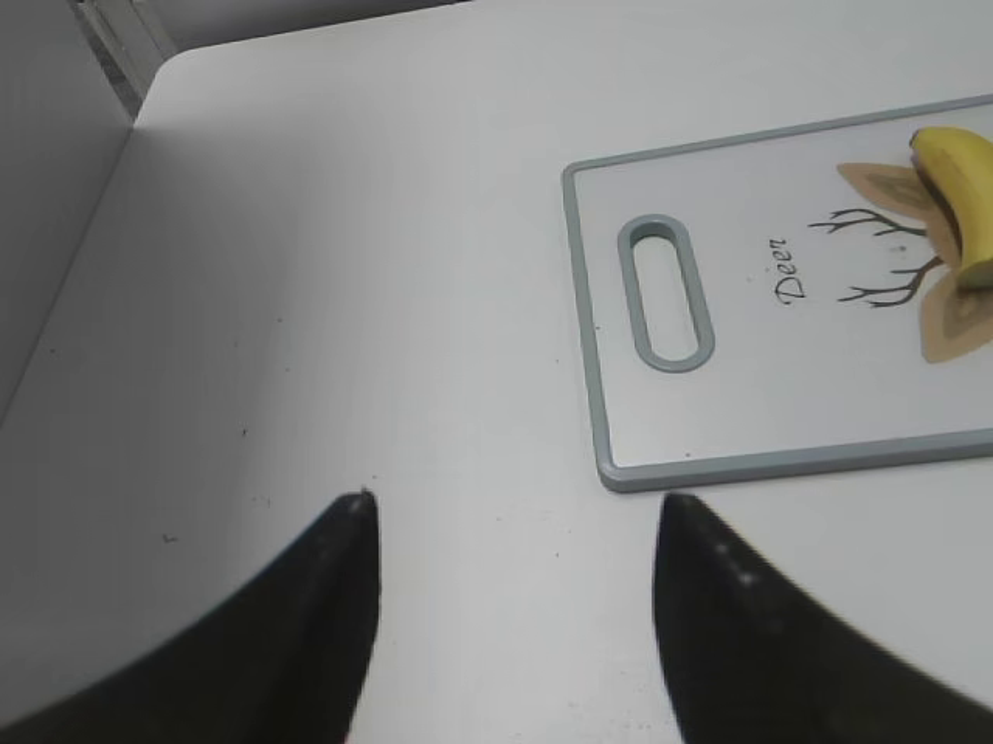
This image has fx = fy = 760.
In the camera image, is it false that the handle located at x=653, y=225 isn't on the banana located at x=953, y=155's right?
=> No.
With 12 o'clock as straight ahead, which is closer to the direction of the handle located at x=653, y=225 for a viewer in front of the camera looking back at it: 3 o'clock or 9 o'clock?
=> 9 o'clock.
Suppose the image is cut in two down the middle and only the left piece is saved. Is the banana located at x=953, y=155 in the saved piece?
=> No.
